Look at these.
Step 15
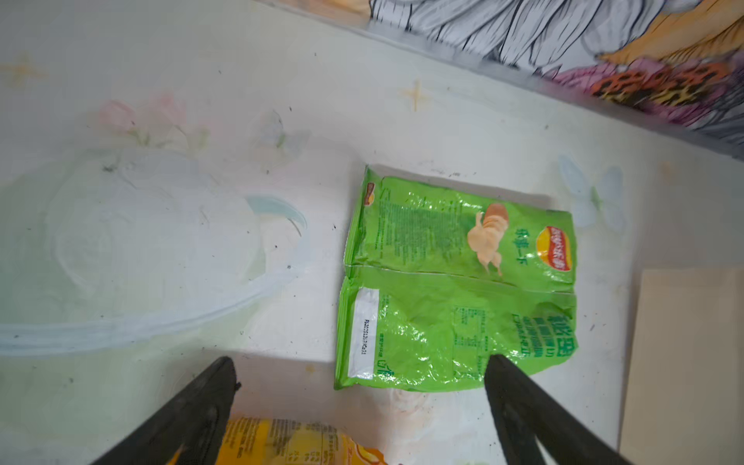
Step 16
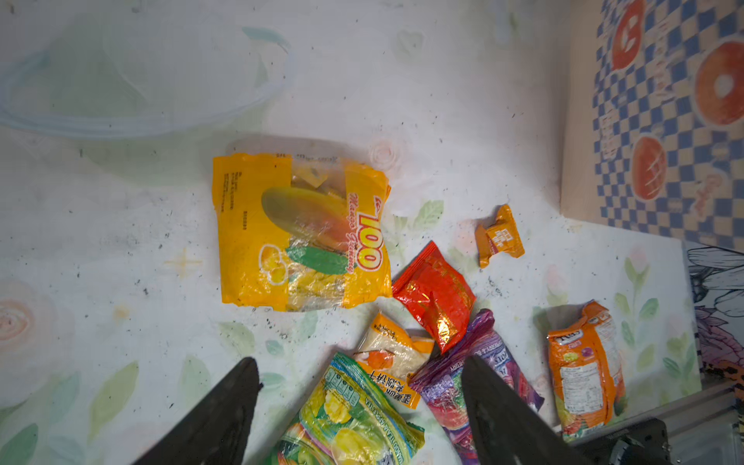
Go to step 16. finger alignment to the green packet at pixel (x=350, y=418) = 1.1 cm to the left, 19.4 cm down
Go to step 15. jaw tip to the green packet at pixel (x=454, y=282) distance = 15.2 cm
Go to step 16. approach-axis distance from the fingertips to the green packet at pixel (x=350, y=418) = 9.1 cm
